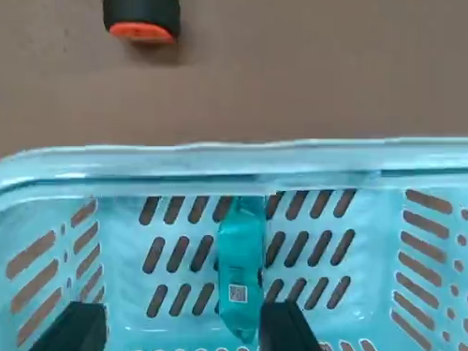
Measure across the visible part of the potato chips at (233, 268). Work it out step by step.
Physical size ≈ 3.6 cm
Edge pixels: (216, 268), (261, 270)
Size in the image = √((261 − 216)² + (270 − 268)²) = 45 px
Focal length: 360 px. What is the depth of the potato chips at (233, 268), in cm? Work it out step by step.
Distance = focal length × physical size ÷ size in the image = 360 × 3.6 ÷ 45 = 28.8 cm
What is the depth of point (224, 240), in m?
0.286
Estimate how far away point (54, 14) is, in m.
0.280
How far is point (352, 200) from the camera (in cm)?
32.8
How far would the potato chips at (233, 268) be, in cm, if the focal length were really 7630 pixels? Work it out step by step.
Distance = focal length × physical size ÷ size in the image = 7630 × 3.6 ÷ 45 = 610.4 cm
